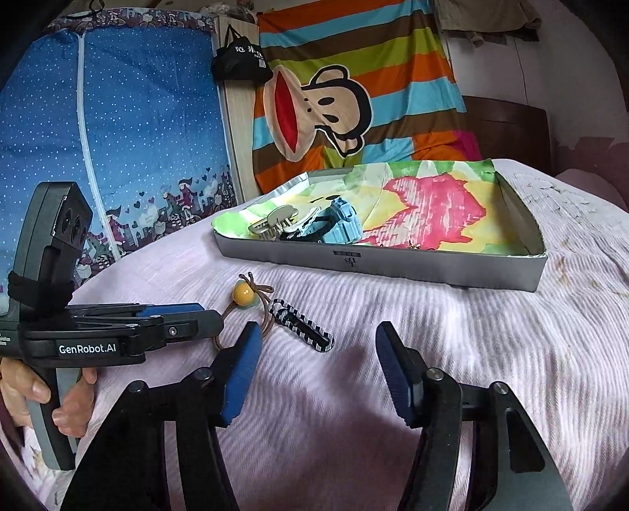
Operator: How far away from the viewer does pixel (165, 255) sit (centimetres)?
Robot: Estimated at 25.2 centimetres.
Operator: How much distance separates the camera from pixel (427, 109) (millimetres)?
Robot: I'd estimate 1019 millimetres.
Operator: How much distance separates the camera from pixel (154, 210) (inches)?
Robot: The camera is 30.2 inches from pixel (154, 210).
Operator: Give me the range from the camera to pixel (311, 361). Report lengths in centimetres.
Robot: 12.7 centimetres from the camera.
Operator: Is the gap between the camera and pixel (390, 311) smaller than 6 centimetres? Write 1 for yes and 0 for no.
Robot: 0
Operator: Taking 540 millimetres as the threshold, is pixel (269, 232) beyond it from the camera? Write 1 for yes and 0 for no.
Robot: 0
